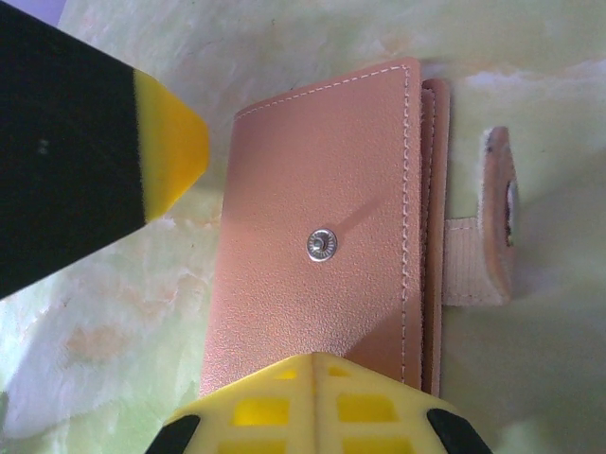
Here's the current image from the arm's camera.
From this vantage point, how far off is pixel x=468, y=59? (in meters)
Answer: 0.103 m
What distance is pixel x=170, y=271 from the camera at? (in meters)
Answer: 0.172 m
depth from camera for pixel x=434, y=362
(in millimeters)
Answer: 87 mm
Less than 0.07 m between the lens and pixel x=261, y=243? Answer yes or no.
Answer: No
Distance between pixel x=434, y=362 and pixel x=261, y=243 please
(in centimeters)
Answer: 5.8 cm
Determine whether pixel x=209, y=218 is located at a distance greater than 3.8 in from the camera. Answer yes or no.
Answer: Yes
